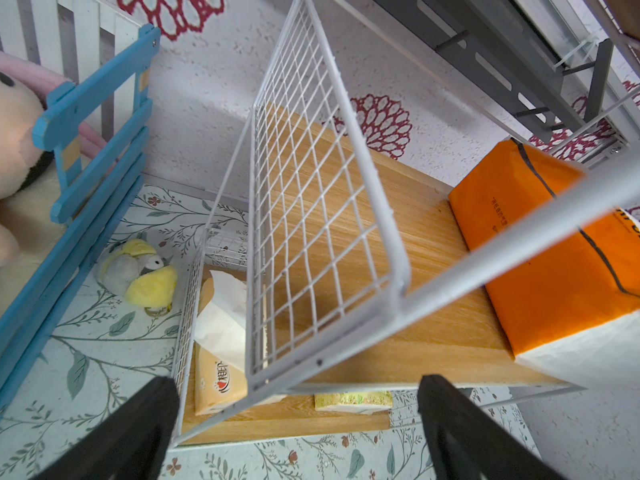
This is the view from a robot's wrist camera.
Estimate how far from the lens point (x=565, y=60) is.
Approx. 36.1cm.
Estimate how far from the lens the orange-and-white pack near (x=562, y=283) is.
Approx. 16.3cm.
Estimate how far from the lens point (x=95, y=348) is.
Approx. 26.1cm.
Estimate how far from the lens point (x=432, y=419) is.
Approx. 9.2cm.
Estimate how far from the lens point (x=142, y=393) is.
Approx. 7.4cm.
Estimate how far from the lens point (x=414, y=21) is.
Approx. 23.9cm.
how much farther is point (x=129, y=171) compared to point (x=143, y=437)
Approx. 24.2cm.
